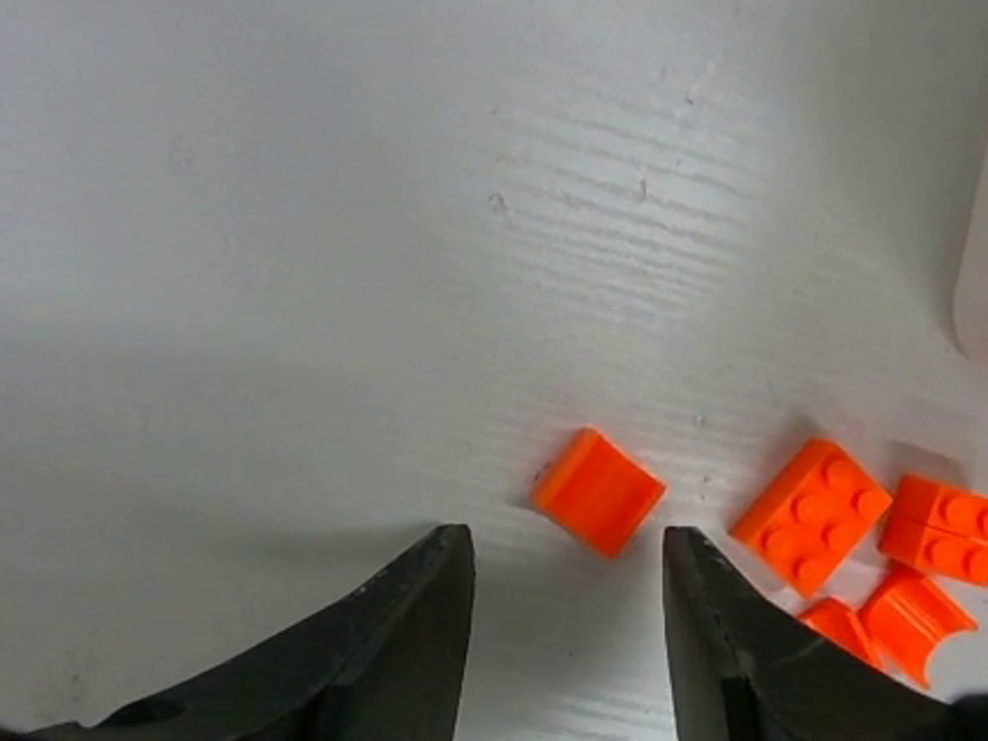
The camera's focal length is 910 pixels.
Two claims: the small orange brick near (924, 502) is to the left of the orange lego near (596, 492), or the small orange brick near (924, 502) is to the right of the orange lego near (596, 492), from the camera's view. Which direction appears in the false claim: right or left?
A) left B) right

A) left

If a robot sorting these two by position mixed up its rule and ordered them right-to-left instead of left-to-right, which comes first, the small orange brick near (924, 502) or the orange lego near (596, 492)?
A) the orange lego B) the small orange brick

B) the small orange brick

